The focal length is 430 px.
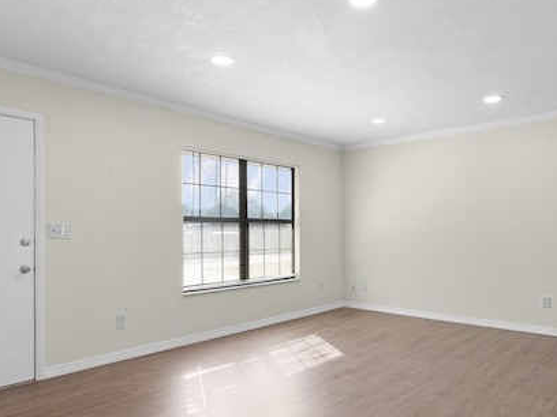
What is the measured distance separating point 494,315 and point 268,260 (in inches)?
116

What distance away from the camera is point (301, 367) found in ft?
12.1

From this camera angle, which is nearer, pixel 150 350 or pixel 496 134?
pixel 150 350

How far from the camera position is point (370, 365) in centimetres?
371

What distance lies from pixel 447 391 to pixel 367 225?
3.51m

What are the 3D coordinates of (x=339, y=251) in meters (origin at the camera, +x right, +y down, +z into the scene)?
(0.96, 0.68, 6.65)

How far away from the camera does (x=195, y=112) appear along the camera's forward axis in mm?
4759

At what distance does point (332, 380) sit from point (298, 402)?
51cm

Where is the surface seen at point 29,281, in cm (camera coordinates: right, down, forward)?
(-201, 60, 348)

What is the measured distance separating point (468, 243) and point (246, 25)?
402cm

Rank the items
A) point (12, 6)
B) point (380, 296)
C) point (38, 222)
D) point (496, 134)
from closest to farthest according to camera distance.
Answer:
point (12, 6)
point (38, 222)
point (496, 134)
point (380, 296)

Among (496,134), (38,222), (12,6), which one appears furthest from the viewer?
(496,134)

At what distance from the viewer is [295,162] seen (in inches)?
236

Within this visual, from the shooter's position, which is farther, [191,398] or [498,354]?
[498,354]

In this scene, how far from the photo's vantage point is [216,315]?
4.81 meters

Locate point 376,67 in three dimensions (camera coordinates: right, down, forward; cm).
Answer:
(80, -114, 355)

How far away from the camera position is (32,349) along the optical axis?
3451 millimetres

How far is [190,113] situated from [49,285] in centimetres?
223

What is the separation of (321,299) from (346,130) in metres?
2.46

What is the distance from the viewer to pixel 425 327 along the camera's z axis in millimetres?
5122

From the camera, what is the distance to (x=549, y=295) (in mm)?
4761

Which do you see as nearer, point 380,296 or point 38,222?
point 38,222

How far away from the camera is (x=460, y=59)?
3.36 metres
